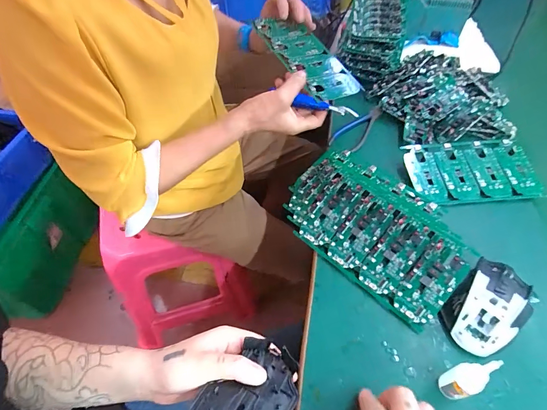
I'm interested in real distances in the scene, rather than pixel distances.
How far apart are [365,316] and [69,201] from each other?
1.105m

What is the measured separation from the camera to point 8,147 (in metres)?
0.924

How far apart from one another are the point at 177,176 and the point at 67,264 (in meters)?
0.938

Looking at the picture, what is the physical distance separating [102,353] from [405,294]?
1.074 feet

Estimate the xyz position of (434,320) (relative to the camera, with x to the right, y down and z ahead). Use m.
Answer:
(0.180, 0.130, 0.365)

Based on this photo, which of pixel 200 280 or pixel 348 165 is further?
pixel 200 280

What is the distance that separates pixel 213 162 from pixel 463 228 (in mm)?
445

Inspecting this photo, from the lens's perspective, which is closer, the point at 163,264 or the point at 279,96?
the point at 279,96

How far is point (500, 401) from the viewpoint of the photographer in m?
0.326

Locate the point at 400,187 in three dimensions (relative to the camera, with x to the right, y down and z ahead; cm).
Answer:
(17.7, -2.4, 45.2)

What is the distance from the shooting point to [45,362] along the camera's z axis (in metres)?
0.321

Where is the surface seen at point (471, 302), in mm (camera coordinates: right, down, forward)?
(211, 105, 348)

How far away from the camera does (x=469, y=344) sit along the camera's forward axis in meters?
0.344

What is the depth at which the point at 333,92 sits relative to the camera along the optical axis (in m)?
0.491

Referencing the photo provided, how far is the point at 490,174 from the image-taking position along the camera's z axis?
48.5 centimetres

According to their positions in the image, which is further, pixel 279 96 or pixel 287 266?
pixel 287 266

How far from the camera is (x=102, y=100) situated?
0.386 metres

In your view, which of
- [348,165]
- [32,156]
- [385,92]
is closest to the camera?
[348,165]

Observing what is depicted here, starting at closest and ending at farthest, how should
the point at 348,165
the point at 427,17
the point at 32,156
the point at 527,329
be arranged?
1. the point at 527,329
2. the point at 348,165
3. the point at 427,17
4. the point at 32,156

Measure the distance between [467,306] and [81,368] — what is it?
0.399 metres

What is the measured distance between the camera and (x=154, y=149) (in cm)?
47.7

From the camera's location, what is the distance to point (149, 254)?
72.7 cm

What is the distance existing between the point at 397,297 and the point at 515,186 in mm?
273
